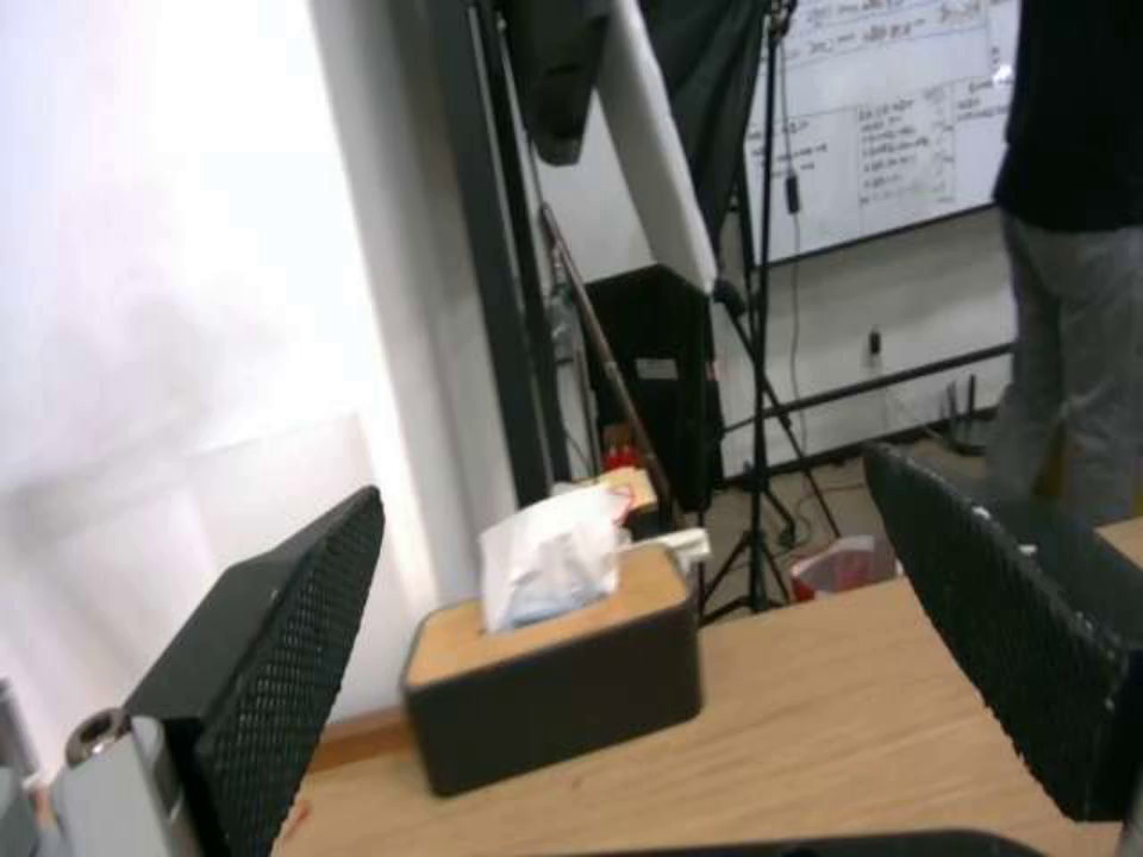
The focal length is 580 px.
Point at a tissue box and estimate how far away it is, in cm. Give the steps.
Pixel: (553, 680)
Edge pixels: (408, 717), (697, 621)
Size in the image = sqrt((697 - 408)^2 + (717 - 621)^2) = 305 px
True size ≈ 23.8 cm
Distance from the camera = focal length * true size / size in the image = 580 * 23.8 / 305 = 45.3 cm
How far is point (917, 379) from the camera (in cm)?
256.8
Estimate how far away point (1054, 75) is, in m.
1.120
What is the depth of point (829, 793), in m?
0.406
